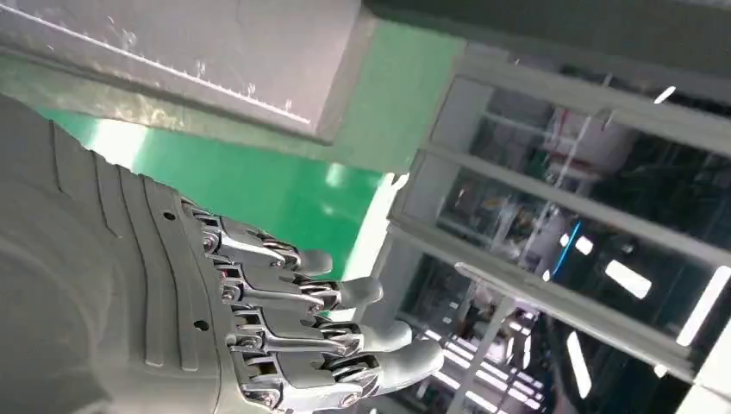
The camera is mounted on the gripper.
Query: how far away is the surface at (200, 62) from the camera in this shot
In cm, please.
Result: 25.1 cm
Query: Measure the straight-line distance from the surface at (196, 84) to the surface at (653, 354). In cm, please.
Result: 252.6 cm
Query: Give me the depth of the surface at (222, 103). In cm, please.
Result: 28.3 cm
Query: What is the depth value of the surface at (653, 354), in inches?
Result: 77.4 in
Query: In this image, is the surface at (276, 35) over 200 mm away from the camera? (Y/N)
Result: Y
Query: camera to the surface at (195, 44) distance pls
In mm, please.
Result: 243 mm
